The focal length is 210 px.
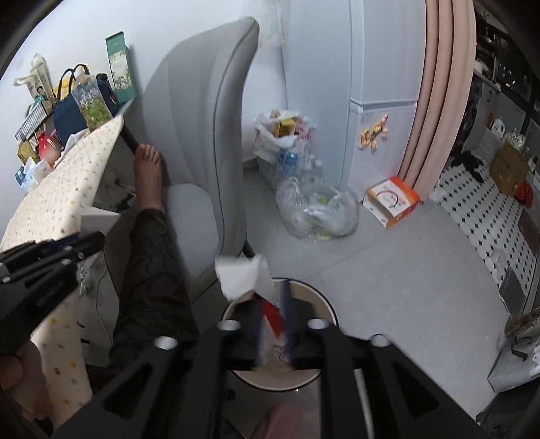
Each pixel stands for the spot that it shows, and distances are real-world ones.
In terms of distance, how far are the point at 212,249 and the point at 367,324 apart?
2.204ft

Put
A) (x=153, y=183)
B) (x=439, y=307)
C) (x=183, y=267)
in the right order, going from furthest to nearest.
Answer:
(x=439, y=307)
(x=153, y=183)
(x=183, y=267)

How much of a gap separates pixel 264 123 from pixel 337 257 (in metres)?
0.756

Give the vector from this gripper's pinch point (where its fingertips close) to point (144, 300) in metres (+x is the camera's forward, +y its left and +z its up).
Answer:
(0.157, 0.208, -0.079)

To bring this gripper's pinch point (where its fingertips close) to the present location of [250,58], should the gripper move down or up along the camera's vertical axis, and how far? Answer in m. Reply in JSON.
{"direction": "up", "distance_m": 0.306}

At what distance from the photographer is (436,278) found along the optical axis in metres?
0.757

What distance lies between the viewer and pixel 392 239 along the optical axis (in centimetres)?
91.6

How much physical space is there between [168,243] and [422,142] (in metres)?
1.168

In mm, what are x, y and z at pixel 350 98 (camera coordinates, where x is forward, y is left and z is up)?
(604, -295, 486)

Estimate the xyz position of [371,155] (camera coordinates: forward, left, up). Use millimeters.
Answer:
(805, -454, 342)

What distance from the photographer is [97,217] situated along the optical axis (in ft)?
0.467

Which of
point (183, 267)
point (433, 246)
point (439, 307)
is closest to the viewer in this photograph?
point (183, 267)

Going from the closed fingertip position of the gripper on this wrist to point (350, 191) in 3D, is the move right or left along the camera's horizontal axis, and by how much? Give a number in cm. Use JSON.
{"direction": "right", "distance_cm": 31.3}

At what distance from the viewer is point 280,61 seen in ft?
2.688

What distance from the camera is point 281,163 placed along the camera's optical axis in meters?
0.903

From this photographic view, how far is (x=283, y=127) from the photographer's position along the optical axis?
96.2 centimetres

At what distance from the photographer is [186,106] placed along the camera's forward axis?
44.0cm

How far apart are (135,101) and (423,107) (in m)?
1.386

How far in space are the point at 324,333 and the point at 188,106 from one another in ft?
1.849

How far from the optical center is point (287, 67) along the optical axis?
79.9cm

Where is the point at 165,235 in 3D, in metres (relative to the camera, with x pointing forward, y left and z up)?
(0.442, 0.243, -0.010)

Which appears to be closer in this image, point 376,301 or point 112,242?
point 112,242

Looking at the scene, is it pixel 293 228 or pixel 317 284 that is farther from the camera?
pixel 293 228

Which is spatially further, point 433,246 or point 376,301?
point 433,246

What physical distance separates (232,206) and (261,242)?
2.059 feet

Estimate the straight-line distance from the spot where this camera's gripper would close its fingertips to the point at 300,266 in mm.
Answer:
795

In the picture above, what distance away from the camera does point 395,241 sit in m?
0.907
